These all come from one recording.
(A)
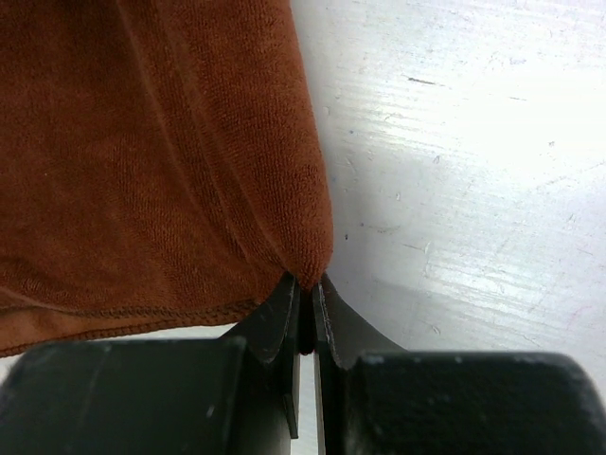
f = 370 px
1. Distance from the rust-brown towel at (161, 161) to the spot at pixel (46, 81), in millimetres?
58 millimeters
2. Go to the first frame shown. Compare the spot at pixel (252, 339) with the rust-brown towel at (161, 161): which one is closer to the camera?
the spot at pixel (252, 339)
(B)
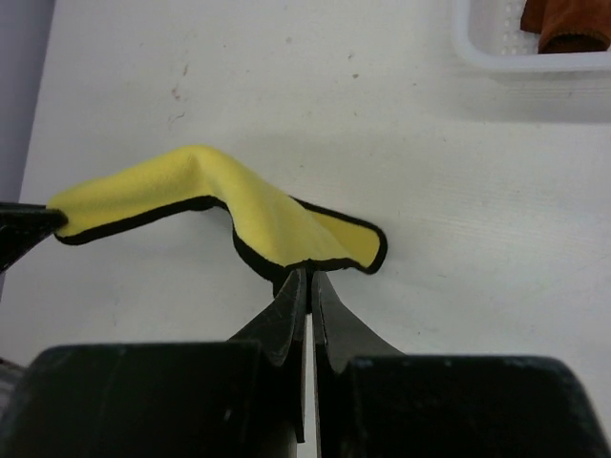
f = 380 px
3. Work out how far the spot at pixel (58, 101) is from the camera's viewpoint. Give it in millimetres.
634 millimeters
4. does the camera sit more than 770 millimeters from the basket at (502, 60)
no
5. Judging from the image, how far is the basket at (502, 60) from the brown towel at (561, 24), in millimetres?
80 millimeters
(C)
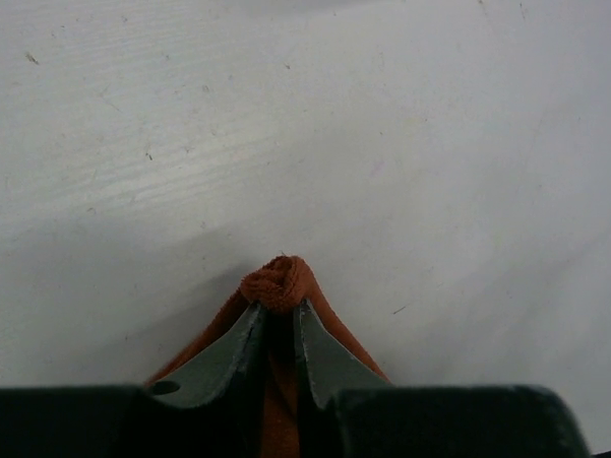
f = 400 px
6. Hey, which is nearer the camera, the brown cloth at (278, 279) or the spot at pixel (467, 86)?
the brown cloth at (278, 279)
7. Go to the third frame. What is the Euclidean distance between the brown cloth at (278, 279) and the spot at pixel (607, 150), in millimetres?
332 millimeters
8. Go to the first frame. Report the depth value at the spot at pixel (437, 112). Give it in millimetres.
139 millimeters
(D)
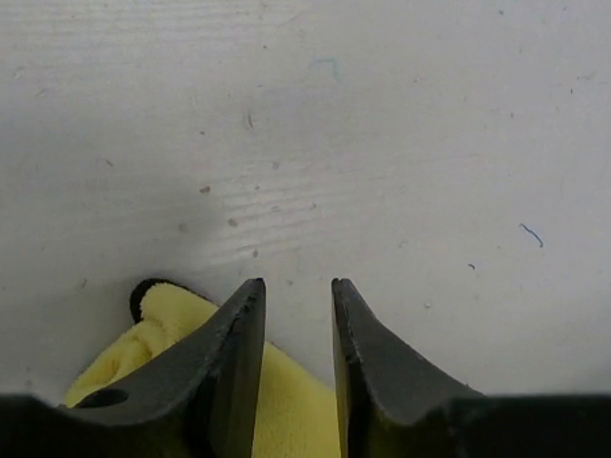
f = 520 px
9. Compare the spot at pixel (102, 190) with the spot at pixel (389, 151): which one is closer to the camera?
the spot at pixel (102, 190)
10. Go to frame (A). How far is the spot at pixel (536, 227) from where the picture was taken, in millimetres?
139 millimeters
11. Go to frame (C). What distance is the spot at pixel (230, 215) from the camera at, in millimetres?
185 millimeters
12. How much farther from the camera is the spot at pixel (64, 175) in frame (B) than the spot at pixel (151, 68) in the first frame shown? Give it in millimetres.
473 millimeters
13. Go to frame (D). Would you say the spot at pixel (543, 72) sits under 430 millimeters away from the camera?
yes
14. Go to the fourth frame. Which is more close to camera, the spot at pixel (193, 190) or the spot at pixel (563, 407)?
the spot at pixel (563, 407)
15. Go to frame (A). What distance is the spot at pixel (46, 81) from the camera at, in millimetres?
152 millimeters
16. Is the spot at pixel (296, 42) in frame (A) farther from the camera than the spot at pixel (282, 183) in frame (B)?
no
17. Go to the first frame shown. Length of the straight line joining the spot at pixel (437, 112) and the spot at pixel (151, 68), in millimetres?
110 millimeters
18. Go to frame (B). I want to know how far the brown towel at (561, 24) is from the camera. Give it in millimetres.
332 millimeters
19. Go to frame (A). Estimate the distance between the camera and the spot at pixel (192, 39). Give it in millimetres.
132 millimeters
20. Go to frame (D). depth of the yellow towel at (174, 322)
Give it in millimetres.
172 millimeters
